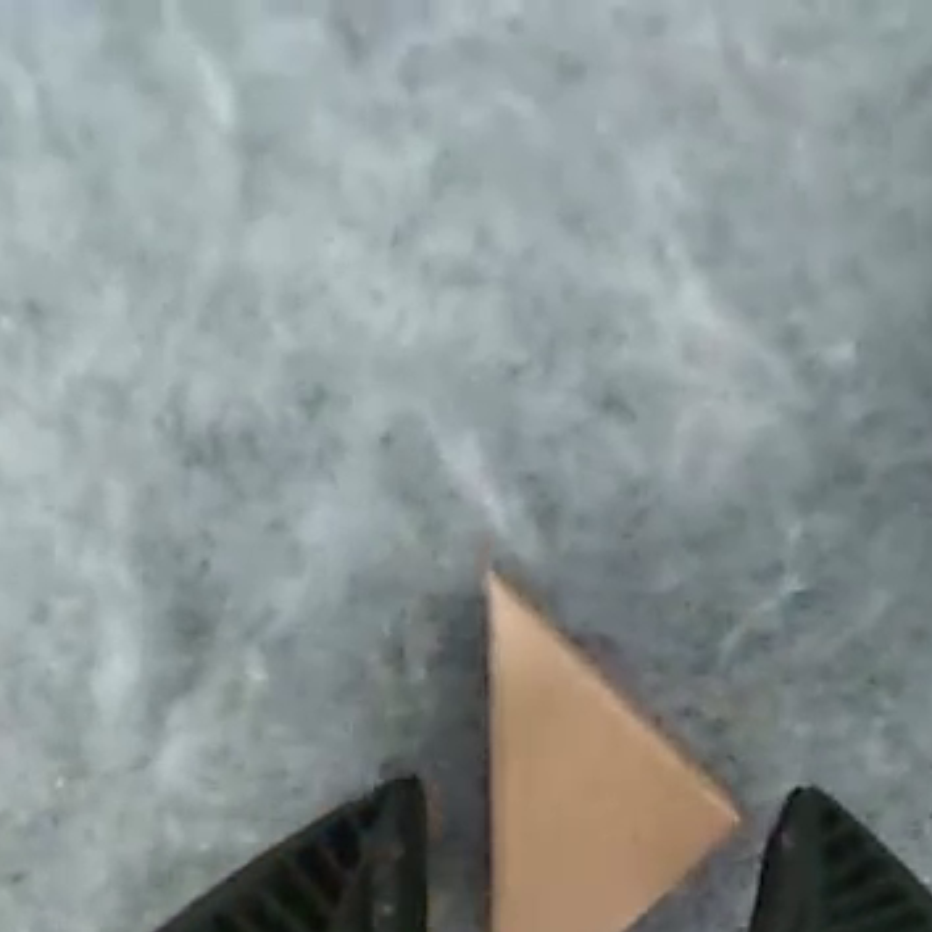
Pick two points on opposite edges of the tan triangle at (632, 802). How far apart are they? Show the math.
Actual span ≈ 2.4 cm
Edges: (490, 804), (730, 801)
Span in the image = sqrt((730 - 490)^2 + (804 - 801)^2) = 240 px
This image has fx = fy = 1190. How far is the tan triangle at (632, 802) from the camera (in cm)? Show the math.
Depth = focal length * actual span / span in the image = 1190 * 2.4 / 240 = 11.9 cm
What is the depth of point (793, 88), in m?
0.114
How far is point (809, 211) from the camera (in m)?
0.117
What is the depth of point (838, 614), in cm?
12.8
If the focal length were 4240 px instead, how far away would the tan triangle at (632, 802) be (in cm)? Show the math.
Depth = focal length * actual span / span in the image = 4240 * 2.4 / 240 = 42.4 cm
